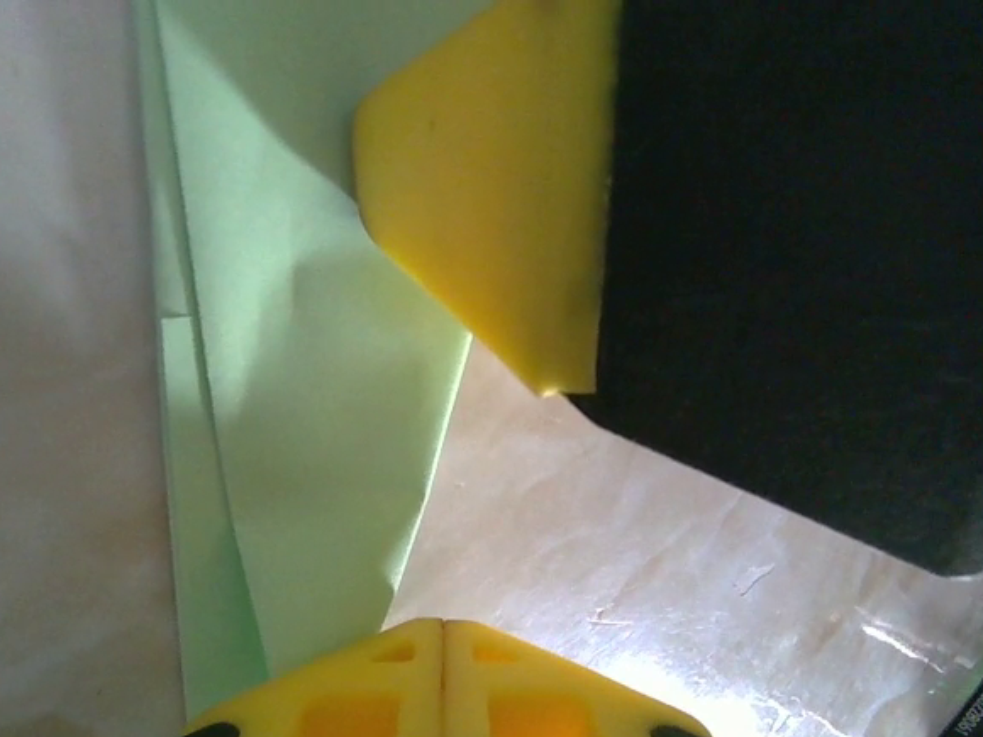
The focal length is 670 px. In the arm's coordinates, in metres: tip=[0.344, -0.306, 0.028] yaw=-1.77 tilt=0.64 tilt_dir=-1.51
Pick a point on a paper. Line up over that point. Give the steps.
Paper: pixel (305, 373)
Where the gripper would land: (399, 616)
Error right in the picture: about -0.013 m
Error up in the picture: about 0.040 m
Picture right, in the arm's axes = (cos(yaw), sin(yaw)) = (cos(-1.77), sin(-1.77)) = (-0.198, -0.980)
Picture up, in the arm's axes = (-sin(yaw), cos(yaw)) = (0.980, -0.198)
Move = error right * picture right + error up * picture up = -0.013 * (-0.198, -0.980) + 0.040 * (0.980, -0.198) = (0.042, 0.005) m
Target = tip + move = (0.344, -0.306) + (0.042, 0.005) = (0.386, -0.301) m
Distance to move = sqrt(0.042^2 + 0.005^2) = 0.042 m
Lined up before moving (within 0.02 m)? 0.042 >= 0.02, so no
